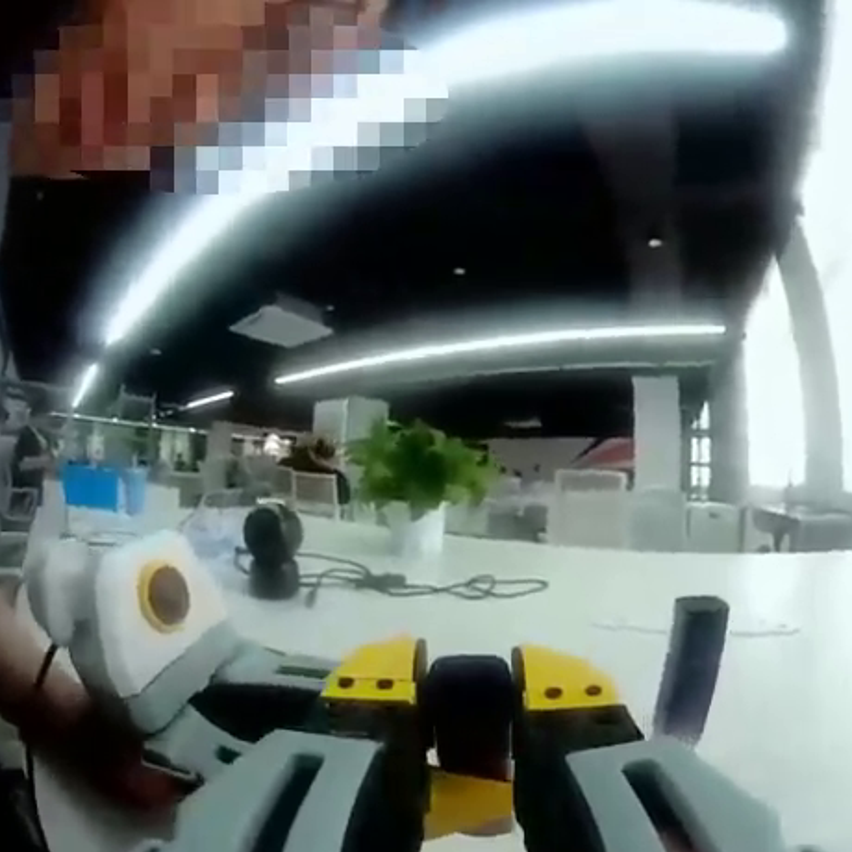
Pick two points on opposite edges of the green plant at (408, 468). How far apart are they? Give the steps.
Actual size ≈ 34.2 cm
Endpoints: (352, 443), (480, 500)
Size in the image = √((480 − 352)² + (500 − 443)²) = 140 px
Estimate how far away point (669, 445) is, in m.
4.697
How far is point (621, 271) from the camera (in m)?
2.814
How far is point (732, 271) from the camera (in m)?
2.525
